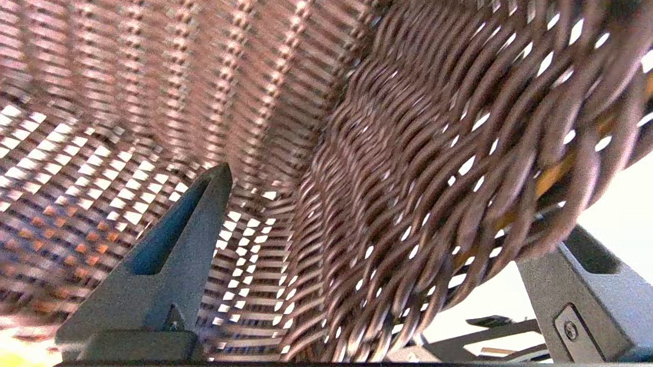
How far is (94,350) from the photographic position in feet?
0.20

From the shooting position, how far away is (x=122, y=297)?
0.07 m

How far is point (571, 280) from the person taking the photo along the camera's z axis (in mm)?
80

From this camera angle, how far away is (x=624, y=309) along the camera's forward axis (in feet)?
0.23

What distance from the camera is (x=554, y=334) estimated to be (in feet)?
0.29

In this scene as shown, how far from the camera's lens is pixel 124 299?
7.0cm

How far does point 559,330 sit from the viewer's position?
8.6cm

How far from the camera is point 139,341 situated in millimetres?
62
